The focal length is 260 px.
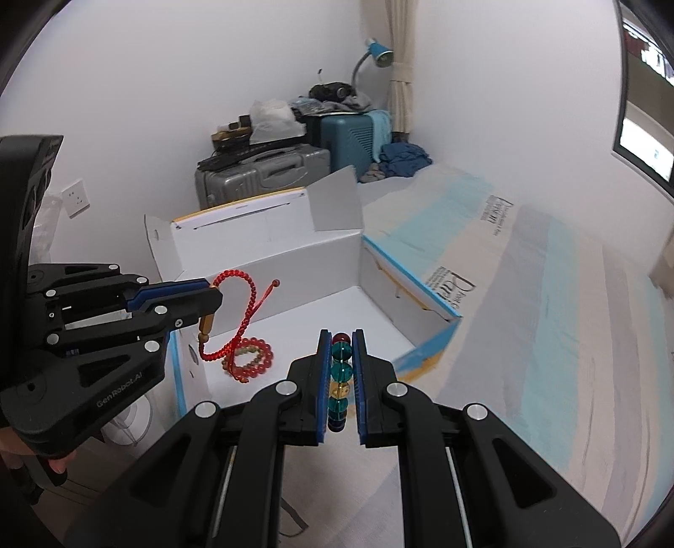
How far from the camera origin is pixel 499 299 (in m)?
0.514

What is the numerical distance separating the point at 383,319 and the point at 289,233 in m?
0.317

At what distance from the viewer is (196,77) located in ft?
1.895

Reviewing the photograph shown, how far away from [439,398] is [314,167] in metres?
0.794

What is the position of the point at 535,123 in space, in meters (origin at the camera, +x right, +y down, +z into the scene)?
(0.782, -0.619, 0.706)

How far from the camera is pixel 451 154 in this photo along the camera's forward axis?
104.1 cm

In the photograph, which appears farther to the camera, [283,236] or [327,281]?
[283,236]

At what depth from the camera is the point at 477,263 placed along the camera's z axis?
616mm

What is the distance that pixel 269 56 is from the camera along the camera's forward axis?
70.6cm

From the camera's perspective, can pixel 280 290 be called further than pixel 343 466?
Yes

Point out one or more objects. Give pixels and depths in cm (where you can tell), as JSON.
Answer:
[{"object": "red bead bracelet", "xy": [257, 358]}, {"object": "multicoloured bead bracelet", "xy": [340, 371]}, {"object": "box", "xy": [337, 261], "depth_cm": 45.7}]

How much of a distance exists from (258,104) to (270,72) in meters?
0.247

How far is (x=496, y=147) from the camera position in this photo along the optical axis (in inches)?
34.70

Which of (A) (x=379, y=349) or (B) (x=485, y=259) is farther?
(B) (x=485, y=259)

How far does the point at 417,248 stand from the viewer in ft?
2.137

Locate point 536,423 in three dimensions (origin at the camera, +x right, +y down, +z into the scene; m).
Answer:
(0.314, 0.243, 0.282)

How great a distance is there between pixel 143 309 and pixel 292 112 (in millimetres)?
936

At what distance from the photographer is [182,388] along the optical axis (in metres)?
0.211
